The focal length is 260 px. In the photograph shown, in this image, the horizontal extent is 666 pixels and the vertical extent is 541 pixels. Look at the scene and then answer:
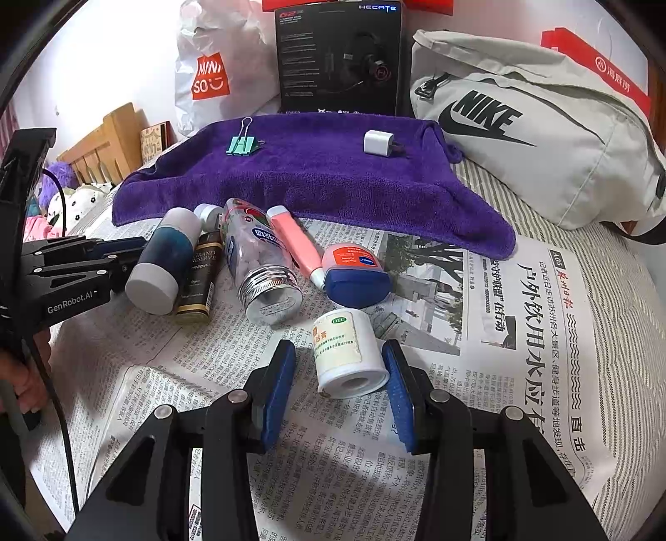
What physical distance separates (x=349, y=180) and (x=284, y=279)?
0.085 meters

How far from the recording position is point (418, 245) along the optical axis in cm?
17.2

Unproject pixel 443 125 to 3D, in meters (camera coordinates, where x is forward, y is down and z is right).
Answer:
(0.273, -0.211, 0.140)

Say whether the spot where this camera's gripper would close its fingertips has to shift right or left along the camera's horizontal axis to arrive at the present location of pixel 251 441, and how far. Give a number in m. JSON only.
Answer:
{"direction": "left", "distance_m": 0.027}

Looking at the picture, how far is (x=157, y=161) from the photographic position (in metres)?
0.232

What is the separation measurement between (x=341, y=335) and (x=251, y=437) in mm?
53

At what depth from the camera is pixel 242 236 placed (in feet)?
0.418

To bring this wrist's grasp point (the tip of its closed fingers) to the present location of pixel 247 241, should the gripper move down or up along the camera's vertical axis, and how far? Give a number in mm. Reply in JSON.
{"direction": "up", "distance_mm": 58}

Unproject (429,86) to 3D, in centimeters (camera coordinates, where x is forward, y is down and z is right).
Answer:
(27.3, -28.6, 13.2)

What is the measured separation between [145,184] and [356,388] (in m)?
0.267

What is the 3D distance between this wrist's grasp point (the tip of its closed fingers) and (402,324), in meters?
0.037

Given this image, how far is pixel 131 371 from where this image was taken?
0.334 ft

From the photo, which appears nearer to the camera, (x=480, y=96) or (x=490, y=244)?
(x=490, y=244)

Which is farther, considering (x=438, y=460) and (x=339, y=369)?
(x=339, y=369)

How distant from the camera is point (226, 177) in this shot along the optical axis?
175 millimetres

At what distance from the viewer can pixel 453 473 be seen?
1.78 inches

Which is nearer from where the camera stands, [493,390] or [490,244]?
[493,390]

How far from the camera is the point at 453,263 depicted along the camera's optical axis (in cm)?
16.1

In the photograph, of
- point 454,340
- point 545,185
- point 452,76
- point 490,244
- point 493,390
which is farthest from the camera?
point 452,76

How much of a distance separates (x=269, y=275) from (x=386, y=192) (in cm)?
9.5

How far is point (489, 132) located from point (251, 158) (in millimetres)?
284

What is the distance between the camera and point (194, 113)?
13.52 inches

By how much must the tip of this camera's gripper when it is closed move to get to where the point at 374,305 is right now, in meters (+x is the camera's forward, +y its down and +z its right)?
(0.012, -0.024, 0.019)

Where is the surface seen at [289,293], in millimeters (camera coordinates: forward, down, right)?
(120, 4, -23)

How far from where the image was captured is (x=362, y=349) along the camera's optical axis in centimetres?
9.7

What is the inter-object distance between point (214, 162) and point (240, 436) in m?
0.324

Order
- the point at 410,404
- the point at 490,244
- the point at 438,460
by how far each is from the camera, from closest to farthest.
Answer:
the point at 438,460 → the point at 410,404 → the point at 490,244
